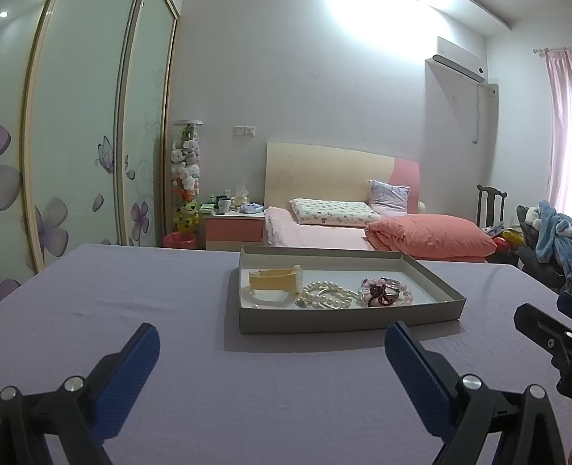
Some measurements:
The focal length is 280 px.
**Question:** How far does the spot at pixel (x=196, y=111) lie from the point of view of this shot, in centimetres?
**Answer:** The camera is 208.5 cm from the spot at pixel (x=196, y=111).

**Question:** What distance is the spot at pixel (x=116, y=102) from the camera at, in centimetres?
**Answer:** 119.6 cm from the camera.

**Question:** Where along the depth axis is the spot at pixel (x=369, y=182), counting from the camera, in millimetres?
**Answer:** Roughly 2375 mm.

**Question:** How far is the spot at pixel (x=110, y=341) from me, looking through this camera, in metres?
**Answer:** I'd estimate 0.240 m.

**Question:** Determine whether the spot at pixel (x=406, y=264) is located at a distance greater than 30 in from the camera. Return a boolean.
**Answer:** false

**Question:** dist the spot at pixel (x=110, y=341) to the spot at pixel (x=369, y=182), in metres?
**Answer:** I get 2.403 m.

